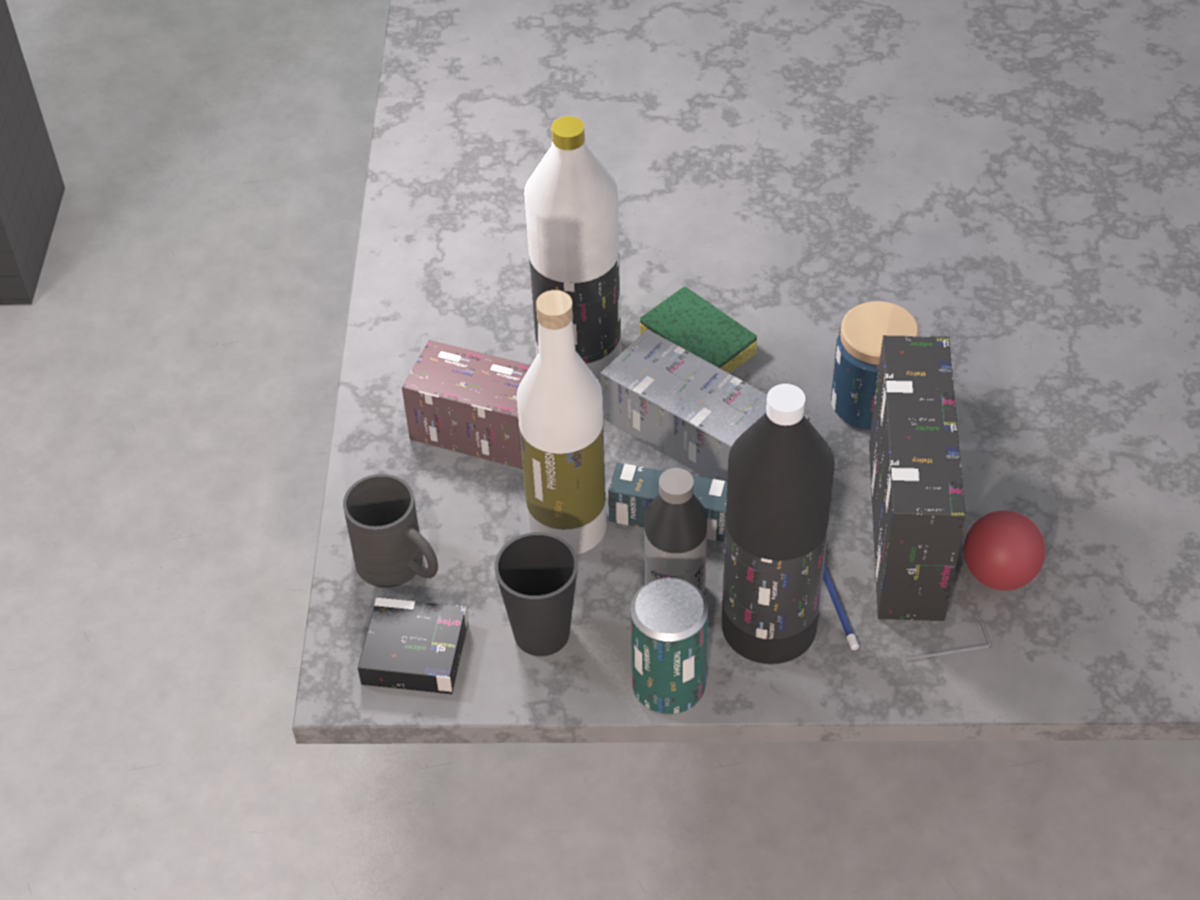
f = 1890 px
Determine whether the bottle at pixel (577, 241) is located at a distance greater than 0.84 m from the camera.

Yep.

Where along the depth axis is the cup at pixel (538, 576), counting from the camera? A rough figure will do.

The cup at pixel (538, 576) sits about 1.7 m away.

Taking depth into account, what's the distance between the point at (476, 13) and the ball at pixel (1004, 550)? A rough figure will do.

Around 1.0 m, point to point.

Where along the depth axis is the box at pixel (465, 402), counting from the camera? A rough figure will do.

Maybe 1.8 m.

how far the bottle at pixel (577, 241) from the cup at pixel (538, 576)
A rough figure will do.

I get 0.3 m.

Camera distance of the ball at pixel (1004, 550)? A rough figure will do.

1.7 m or so.

